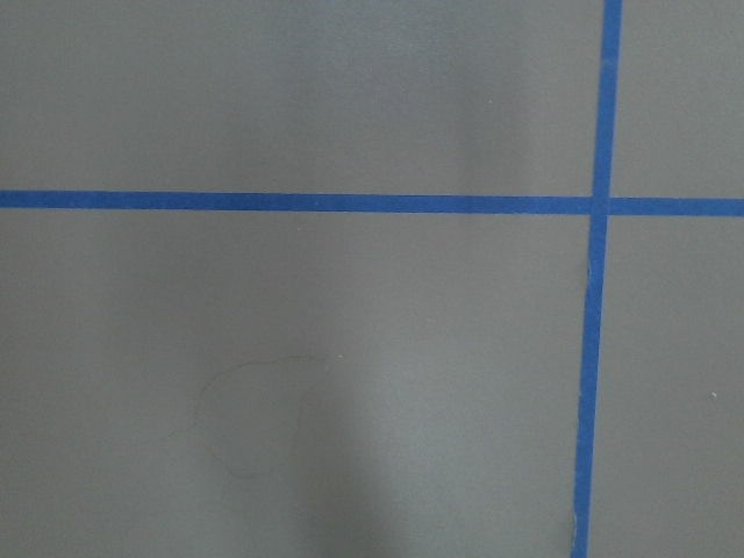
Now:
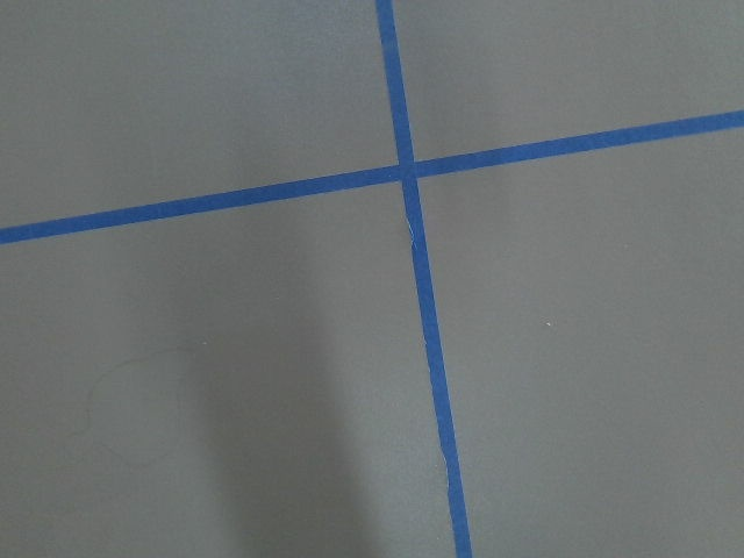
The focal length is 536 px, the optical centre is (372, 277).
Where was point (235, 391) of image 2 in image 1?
[365, 411]
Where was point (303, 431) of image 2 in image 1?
[431, 465]
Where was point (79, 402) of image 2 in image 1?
[191, 395]
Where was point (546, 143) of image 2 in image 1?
out of view
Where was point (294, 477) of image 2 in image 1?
[412, 510]
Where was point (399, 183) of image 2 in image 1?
[587, 216]
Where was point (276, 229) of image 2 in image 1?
[442, 244]
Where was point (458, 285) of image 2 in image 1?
[629, 338]
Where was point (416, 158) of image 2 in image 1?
[612, 193]
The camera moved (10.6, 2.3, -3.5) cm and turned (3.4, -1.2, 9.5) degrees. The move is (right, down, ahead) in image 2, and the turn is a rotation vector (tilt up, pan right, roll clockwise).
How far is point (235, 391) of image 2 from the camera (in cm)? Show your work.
Same point in image 1: (365, 411)
Lens distortion: small
Corrected for the turn = (365, 411) rotated by (-3.4, 1.2, -9.5) degrees = (401, 444)
Parallax in x = 401 − 235 = 166 px
Pixels from centre = 401 − 372 = 29 px
Depth = (focal length × move right − pixels from centre × move ahead) ÷ parallax = (536 × 10.6 − 29 × (-3.5)) ÷ 166 = (5681.6 − (-101.5)) ÷ 166 = 5783.1 ÷ 166 = 34.8 cm
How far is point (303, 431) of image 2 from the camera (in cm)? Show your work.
Same point in image 1: (431, 465)
Lens distortion: small
Corrected for the turn = (431, 465) rotated by (-3.4, 1.2, -9.5) degrees = (478, 488)
Parallax in x = 478 − 303 = 175 px
Pixels from centre = 478 − 372 = 106 px
Depth = (focal length × move right − pixels from centre × move ahead) ÷ parallax = (536 × 10.6 − 106 × (-3.5)) ÷ 175 = (5681.6 − (-371)) ÷ 175 = 6052.6 ÷ 175 = 34.6 cm
